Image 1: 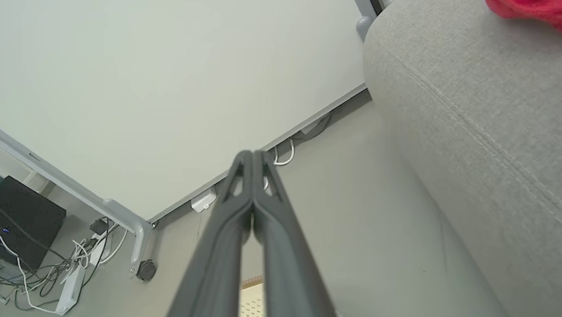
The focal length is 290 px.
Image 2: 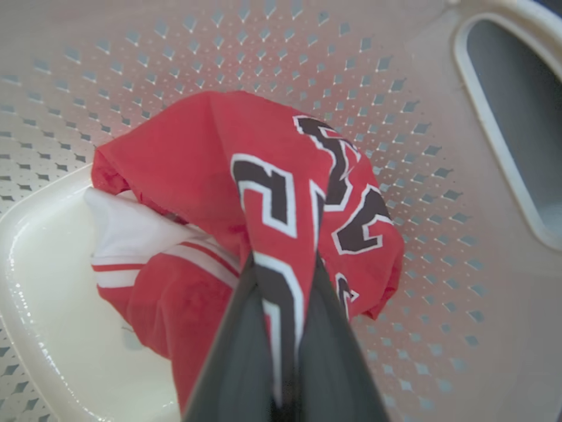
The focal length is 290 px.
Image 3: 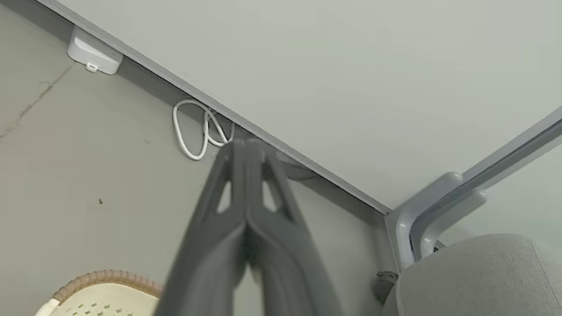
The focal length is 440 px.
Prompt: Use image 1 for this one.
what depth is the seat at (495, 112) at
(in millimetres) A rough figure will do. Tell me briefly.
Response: It's about 223 mm away.

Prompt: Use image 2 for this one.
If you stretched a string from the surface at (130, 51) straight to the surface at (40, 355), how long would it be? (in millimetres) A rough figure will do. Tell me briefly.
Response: 201 mm or so.

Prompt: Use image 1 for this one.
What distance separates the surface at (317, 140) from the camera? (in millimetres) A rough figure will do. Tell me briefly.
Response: About 878 mm from the camera.

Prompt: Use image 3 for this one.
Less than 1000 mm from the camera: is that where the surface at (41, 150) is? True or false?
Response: true

